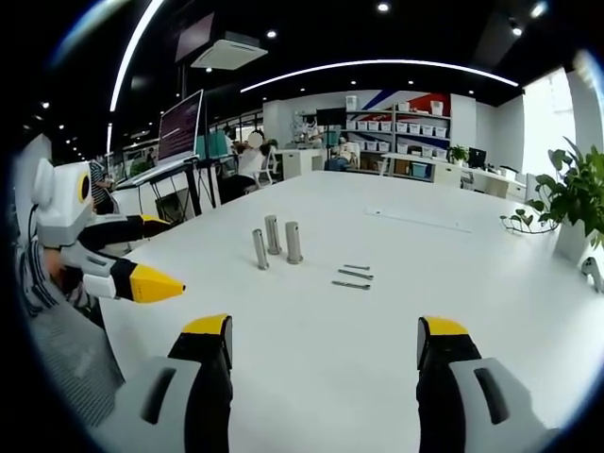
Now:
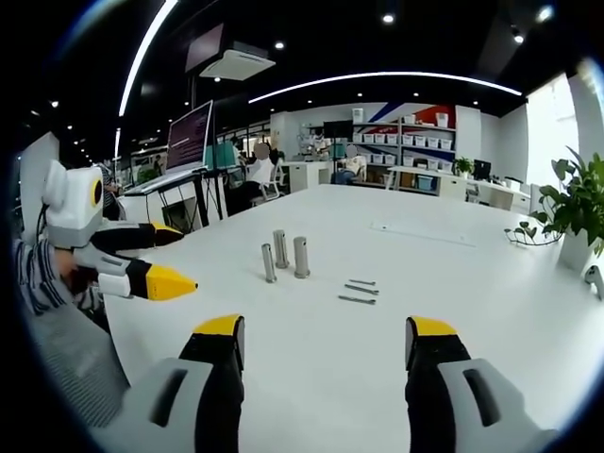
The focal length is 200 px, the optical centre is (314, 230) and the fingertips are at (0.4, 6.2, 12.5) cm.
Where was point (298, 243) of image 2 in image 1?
[290, 228]
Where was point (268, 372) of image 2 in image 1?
[262, 364]
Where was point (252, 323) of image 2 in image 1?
[244, 313]
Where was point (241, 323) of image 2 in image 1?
[228, 322]
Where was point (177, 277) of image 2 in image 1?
[163, 279]
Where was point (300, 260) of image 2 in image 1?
[292, 245]
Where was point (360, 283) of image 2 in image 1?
[354, 268]
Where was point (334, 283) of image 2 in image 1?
[328, 268]
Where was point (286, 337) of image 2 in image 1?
[279, 326]
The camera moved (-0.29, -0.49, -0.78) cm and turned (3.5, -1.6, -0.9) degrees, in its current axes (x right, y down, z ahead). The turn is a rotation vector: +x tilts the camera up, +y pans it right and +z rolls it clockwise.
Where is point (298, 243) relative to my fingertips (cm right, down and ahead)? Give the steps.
Match in image 1: (290, 228)
Lens distortion: small
Without the rotation = (290, 228) rotated by (-3.5, 1.6, 0.9) degrees = (296, 240)
Shift in y = 240 - 243 = -3 px, too small to triangulate
Depth by eye ≈ 29.5 cm
Right of the camera = (x - centre x) * depth / focal length = (298 - 314) * 29.5 / 200 = -2.4 cm
Down from the camera = (y - centre y) * depth / focal length = (243 - 230) * 29.5 / 200 = 1.9 cm
From the fingertips = (right, down, depth) - fingertips = (-2.4, 1.9, 29.5) - (0.4, 6.2, 12.5) = (-2.8, -4.3, 17.0) cm
Would closing now pinch that exact spot? no
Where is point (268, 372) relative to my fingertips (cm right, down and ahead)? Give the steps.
Match in image 1: (262, 364)
Lens distortion: too large to triangulate
Depth by eye ≈ 15.7 cm
Right of the camera ≈ -4.5 cm
Down from the camera ≈ 14.0 cm
From the fingertips = (right, down, depth) - fingertips = (-4.5, 14.0, 15.7) - (0.4, 6.2, 12.5) = (-4.9, 7.8, 3.2) cm
Would closing now pinch that exact spot? no
